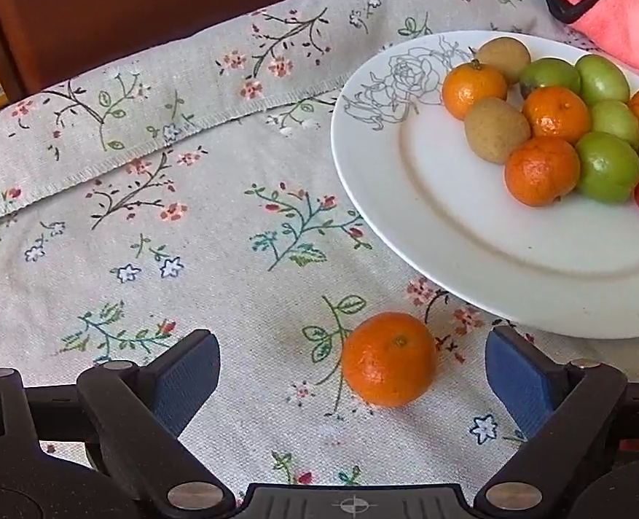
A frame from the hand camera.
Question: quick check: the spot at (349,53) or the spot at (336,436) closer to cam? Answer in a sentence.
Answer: That's the spot at (336,436).

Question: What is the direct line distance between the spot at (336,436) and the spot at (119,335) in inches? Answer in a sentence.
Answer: I get 3.4in.

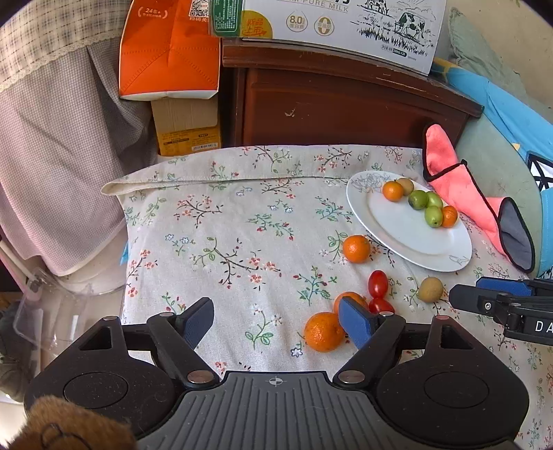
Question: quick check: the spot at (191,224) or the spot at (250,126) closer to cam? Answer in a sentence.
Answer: That's the spot at (191,224).

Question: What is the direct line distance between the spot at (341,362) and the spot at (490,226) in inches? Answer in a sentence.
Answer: I get 14.5in.

